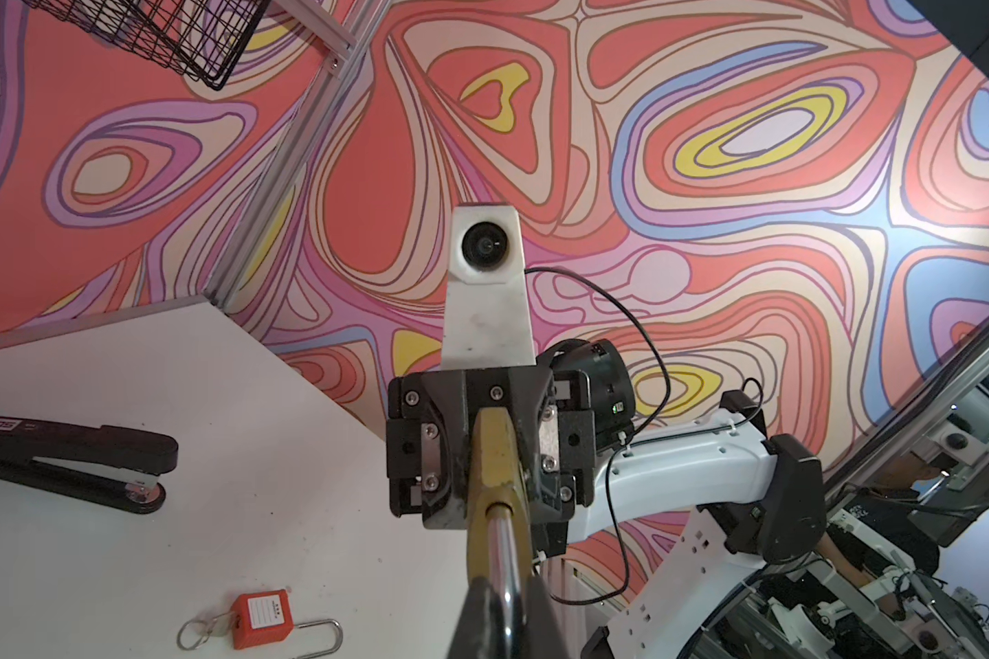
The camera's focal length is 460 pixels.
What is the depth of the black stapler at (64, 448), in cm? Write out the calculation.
Actual size ≈ 6.1 cm
Edge pixels: (55, 492), (70, 423)
Apparent size = sqrt((70 - 55)^2 + (492 - 423)^2) = 71 px
Distance = focal length * actual size / apparent size = 460 * 6.1 / 71 = 39.5 cm
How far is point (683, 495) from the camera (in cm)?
36.9
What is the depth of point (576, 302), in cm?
75.7
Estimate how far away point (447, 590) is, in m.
0.63
